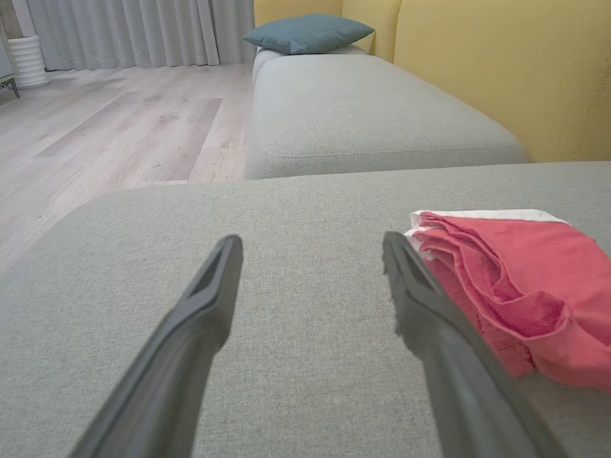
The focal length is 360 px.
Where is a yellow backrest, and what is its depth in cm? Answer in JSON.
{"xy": [585, 42], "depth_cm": 60.4}
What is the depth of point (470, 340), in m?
0.069
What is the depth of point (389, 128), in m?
0.709
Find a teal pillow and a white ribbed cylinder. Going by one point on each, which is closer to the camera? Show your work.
Teal pillow: pixel (315, 32), depth ≈ 162.5 cm
White ribbed cylinder: pixel (26, 47), depth ≈ 261.8 cm
Comparison: 162.5 < 261.8
Closer: teal pillow
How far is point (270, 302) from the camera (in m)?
0.282
